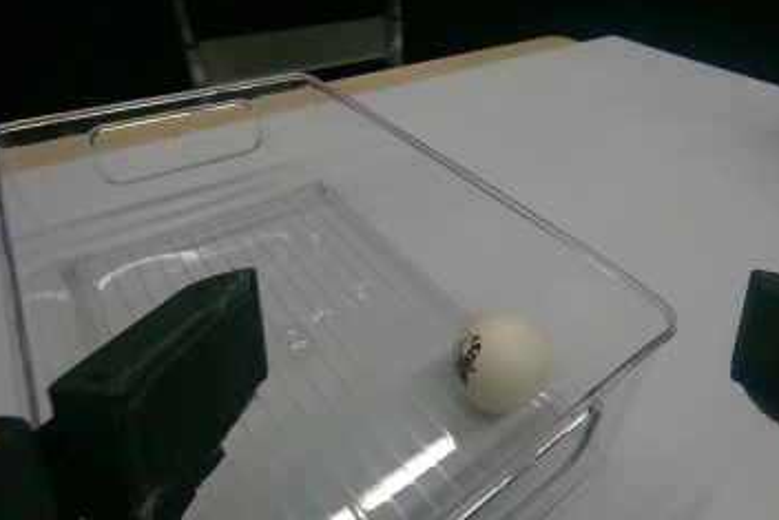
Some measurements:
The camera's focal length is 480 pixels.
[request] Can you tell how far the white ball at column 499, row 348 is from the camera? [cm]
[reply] 18.3 cm
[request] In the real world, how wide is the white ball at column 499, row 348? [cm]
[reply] 3.8 cm
